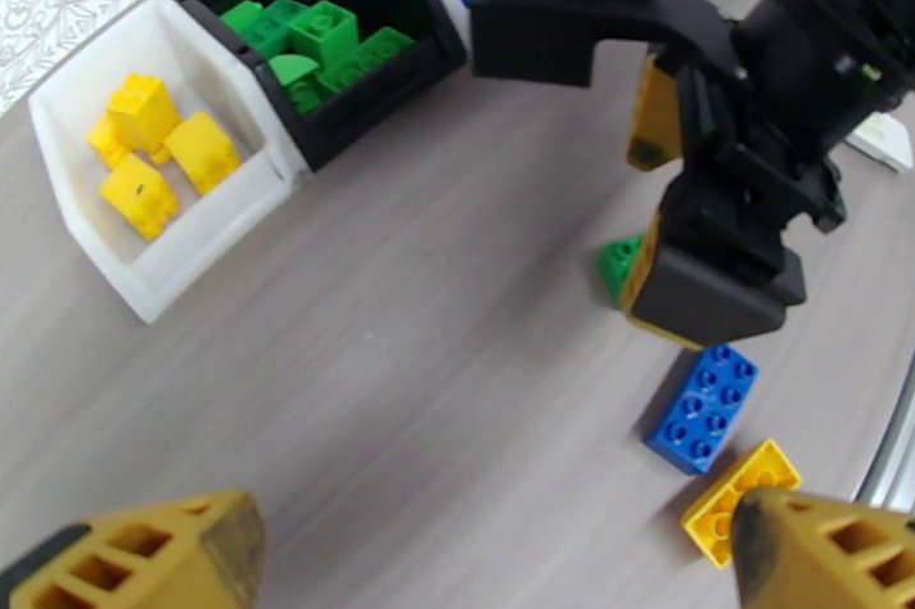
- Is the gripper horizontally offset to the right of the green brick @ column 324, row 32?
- yes
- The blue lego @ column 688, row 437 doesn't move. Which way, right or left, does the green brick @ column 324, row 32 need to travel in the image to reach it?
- right
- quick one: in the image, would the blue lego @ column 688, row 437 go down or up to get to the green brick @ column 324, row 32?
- up
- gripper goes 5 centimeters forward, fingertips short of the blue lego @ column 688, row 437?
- yes
